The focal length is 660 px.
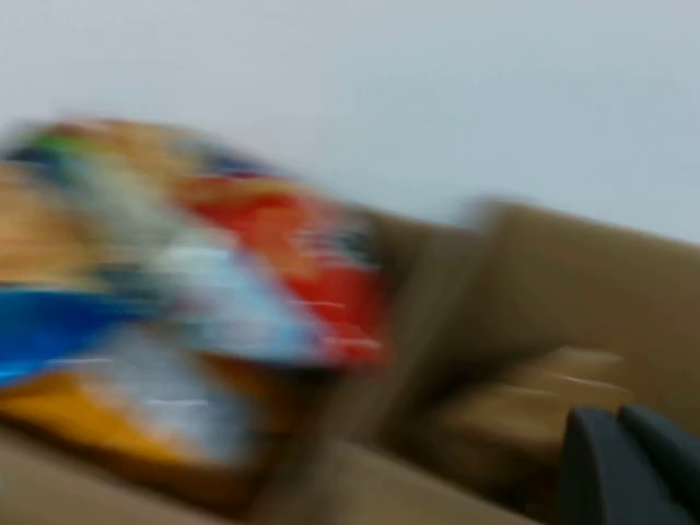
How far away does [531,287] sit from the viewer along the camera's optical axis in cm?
36.7

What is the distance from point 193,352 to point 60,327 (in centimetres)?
6.0

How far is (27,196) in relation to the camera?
331 millimetres

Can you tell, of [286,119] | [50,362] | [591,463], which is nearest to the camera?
[591,463]

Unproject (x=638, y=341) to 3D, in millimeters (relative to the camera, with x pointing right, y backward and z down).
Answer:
(159, -367, 35)

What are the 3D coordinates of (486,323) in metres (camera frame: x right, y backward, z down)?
(0.082, -0.391, 0.027)

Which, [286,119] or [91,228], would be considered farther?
[286,119]

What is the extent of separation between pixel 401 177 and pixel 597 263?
117mm

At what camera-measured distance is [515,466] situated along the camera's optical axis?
1.176 feet

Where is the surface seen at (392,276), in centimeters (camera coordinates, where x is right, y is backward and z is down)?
(2.7, -40.1, -0.1)

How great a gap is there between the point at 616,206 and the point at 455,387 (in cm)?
14.3

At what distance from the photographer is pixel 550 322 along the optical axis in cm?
37.6

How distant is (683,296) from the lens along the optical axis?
343 millimetres

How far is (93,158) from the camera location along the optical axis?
0.348m

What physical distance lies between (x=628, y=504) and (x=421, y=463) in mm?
298

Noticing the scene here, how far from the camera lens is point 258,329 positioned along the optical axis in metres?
0.319

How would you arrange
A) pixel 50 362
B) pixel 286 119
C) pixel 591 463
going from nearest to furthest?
pixel 591 463 → pixel 50 362 → pixel 286 119

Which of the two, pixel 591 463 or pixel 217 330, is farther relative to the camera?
pixel 217 330

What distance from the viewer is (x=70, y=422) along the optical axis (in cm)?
30.7

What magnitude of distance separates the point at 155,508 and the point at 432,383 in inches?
7.26

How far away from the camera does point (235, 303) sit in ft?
1.042

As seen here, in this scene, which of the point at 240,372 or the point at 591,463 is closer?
the point at 591,463

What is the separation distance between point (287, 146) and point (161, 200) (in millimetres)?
93
